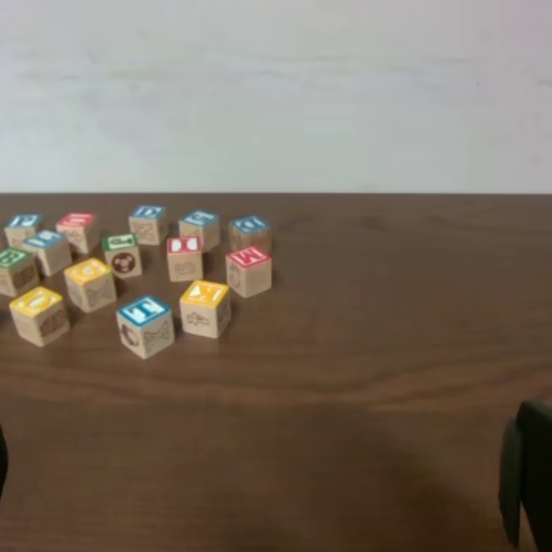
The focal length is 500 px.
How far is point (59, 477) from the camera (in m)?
0.28
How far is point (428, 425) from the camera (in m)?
0.30
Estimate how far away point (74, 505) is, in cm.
26.4
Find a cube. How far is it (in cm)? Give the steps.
Position in the image: (147, 335)
Opposite edges: (121, 340), (171, 313)
Span in pixels = √((171 − 121)² + (340 − 313)²) = 57 px
Actual span ≈ 4.4 cm
Depth = focal length × actual span ÷ span in pixels = 500 × 4.4 ÷ 57 = 38.6 cm
